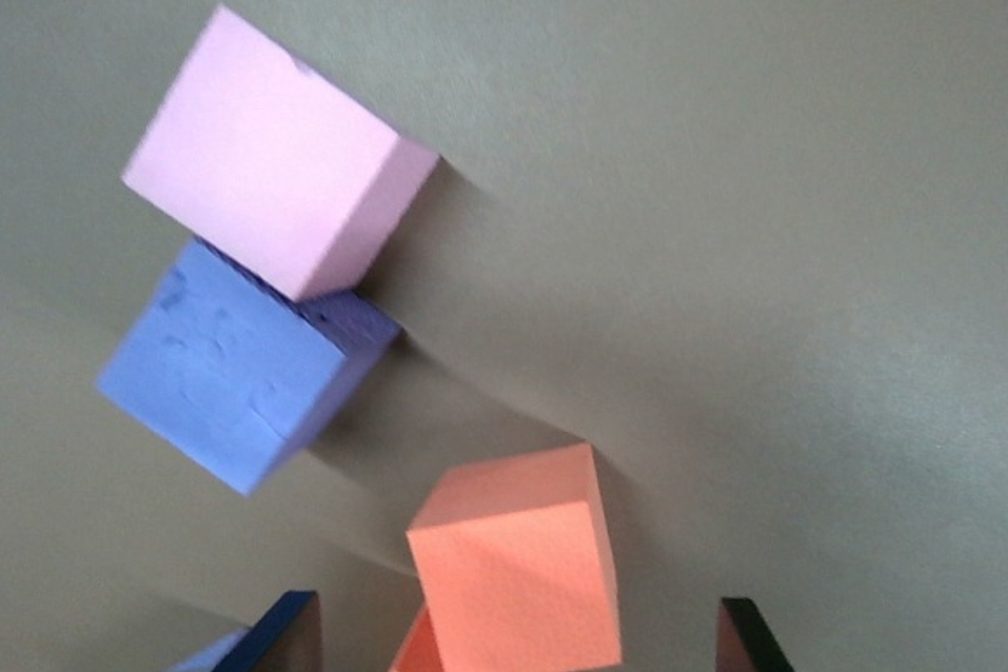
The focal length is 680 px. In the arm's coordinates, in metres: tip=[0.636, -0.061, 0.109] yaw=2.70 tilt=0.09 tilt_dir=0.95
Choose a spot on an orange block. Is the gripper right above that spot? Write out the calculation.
Orange block: at (509, 535)
Going straight down, the gripper lands at: (533, 540)
Error right in the image: about -0.008 m
Error up in the image: about 0.002 m
Image right, in the arm's axes = (cos(yaw), sin(yaw)) = (cos(2.70), sin(2.70)) = (-0.904, 0.427)
Image up, in the arm's axes = (-sin(yaw), cos(yaw)) = (-0.427, -0.904)
Move = error right * image right + error up * image up = -0.008 * (-0.904, 0.427) + 0.002 * (-0.427, -0.904) = (0.006, -0.005) m
Goal = tip + move = (0.636, -0.061) + (0.006, -0.005) = (0.642, -0.066) m
Distance to move = sqrt(0.006^2 + (-0.005)^2) = 0.008 m
Lined up (within 0.02 m)? 0.008 < 0.02, so yes
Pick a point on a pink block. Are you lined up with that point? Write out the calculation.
Pink block: at (268, 161)
Going straight down, the gripper lands at: (533, 540)
Error right in the image: about -0.075 m
Error up in the image: about 0.119 m
Image right, in the arm's axes = (cos(yaw), sin(yaw)) = (cos(2.70), sin(2.70)) = (-0.904, 0.427)
Image up, in the arm's axes = (-sin(yaw), cos(yaw)) = (-0.427, -0.904)
Move = error right * image right + error up * image up = -0.075 * (-0.904, 0.427) + 0.119 * (-0.427, -0.904) = (0.017, -0.140) m
Goal = tip + move = (0.636, -0.061) + (0.017, -0.140) = (0.653, -0.201) m
Distance to move = sqrt(0.017^2 + (-0.140)^2) = 0.141 m
Lined up (within 0.02 m)? 0.141 >= 0.02, so no
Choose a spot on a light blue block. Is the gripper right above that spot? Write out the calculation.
Light blue block: at (237, 373)
Going straight down, the gripper lands at: (533, 540)
Error right in the image: about -0.093 m
Error up in the image: about 0.056 m
Image right, in the arm's axes = (cos(yaw), sin(yaw)) = (cos(2.70), sin(2.70)) = (-0.904, 0.427)
Image up, in the arm's axes = (-sin(yaw), cos(yaw)) = (-0.427, -0.904)
Move = error right * image right + error up * image up = -0.093 * (-0.904, 0.427) + 0.056 * (-0.427, -0.904) = (0.060, -0.090) m
Goal = tip + move = (0.636, -0.061) + (0.060, -0.090) = (0.696, -0.151) m
Distance to move = sqrt(0.060^2 + (-0.090)^2) = 0.108 m
Lined up (within 0.02 m)? 0.108 >= 0.02, so no
